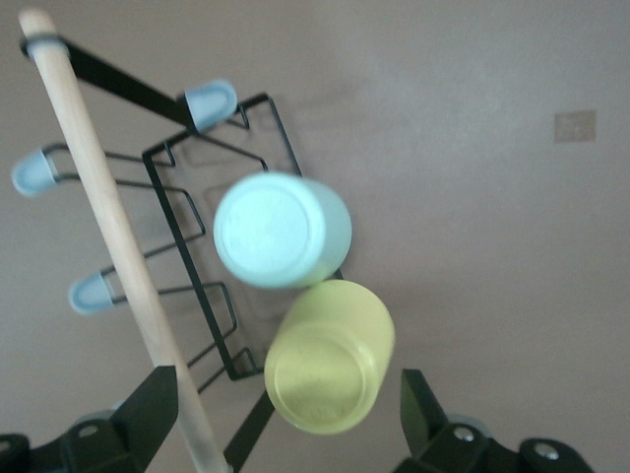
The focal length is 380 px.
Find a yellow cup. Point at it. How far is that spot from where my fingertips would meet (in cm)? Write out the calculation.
Where the fingertips would meet: pixel (292, 376), depth ≈ 16.4 cm
Yellow cup: pixel (329, 355), depth ≈ 17.4 cm
Forward = object depth - fingertip depth = 17.4 - 16.4 = 1.0 cm
Right of the fingertips ≈ 1.6 cm
Down from the fingertips ≈ -0.6 cm
Distance = sqrt(forward^2 + right^2 + down^2) = sqrt(1.0^2 + 1.6^2 + (-0.6)^2) = 2.0 cm
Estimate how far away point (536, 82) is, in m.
0.296
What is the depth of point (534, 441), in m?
0.100
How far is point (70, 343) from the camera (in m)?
0.388
